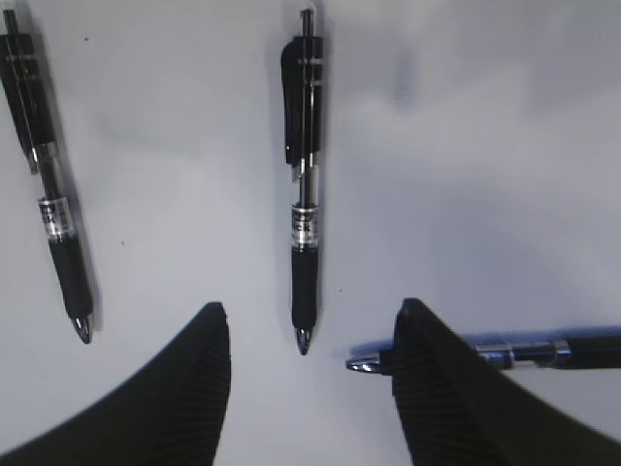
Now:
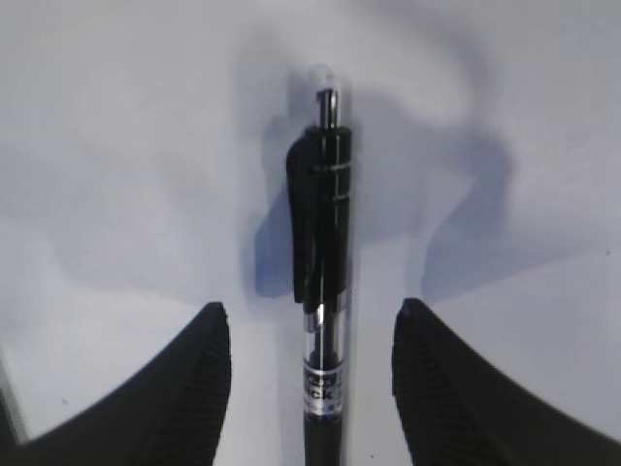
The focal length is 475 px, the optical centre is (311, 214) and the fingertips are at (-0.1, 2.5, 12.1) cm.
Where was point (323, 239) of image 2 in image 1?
[304, 110]
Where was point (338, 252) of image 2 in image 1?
[314, 121]
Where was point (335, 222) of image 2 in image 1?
[311, 101]
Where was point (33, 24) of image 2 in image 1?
out of view
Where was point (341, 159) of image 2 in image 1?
[315, 55]
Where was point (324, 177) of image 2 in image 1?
[304, 68]
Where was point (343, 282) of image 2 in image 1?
[318, 145]
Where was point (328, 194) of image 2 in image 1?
[307, 79]
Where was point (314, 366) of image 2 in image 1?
[298, 206]
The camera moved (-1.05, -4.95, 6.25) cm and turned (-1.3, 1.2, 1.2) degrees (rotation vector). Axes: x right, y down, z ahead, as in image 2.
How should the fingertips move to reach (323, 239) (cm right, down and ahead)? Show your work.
Match in image 1: (304, 110)
Lens distortion: small
With the camera's turn undone = (304, 110) rotated by (1.3, -1.2, -1.2) degrees = (292, 99)
Parallax in y = 99 - 239 = -140 px
Pixels from centre = 99 - 214 = -115 px
Depth = (focal length · move down - pixels from centre · move ahead) / parallax = (475 · (-4.95) - (-115) · 6.25) / (-140) = (-2351.25 - (-718.75)) / (-140) = -1632.5 / (-140) = 11.7 cm
Right of the camera = (x - centre x) · depth / focal length = (323 - 311) · 11.7 / 475 = 0.3 cm
Down from the camera = (y - centre y) · depth / focal length = (239 - 214) · 11.7 / 475 = 0.6 cm
Offset = (right, down, depth) - fingertips = (0.3, 0.6, 11.7) - (-0.1, 2.5, 12.1) = (0.4, -1.9, -0.4) cm
Would the fingertips close on that exact spot? no
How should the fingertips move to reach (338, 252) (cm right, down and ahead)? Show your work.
Match in image 1: (314, 121)
Lens distortion: small
With the camera's turn undone = (314, 121) rotated by (1.3, -1.2, -1.2) degrees = (302, 110)
Parallax in y = 110 - 252 = -142 px
Pixels from centre = 110 - 214 = -104 px
Depth = (focal length · move down - pixels from centre · move ahead) / parallax = (475 · (-4.95) - (-104) · 6.25) / (-142) = (-2351.25 - (-650)) / (-142) = -1701.25 / (-142) = 12.0 cm
Right of the camera = (x - centre x) · depth / focal length = (338 - 311) · 12.0 / 475 = 0.7 cm
Down from the camera = (y - centre y) · depth / focal length = (252 - 214) · 12.0 / 475 = 1.0 cm
Offset = (right, down, depth) - fingertips = (0.7, 1.0, 12.0) - (-0.1, 2.5, 12.1) = (0.8, -1.5, -0.1) cm
Would the fingertips close on that exact spot? maybe
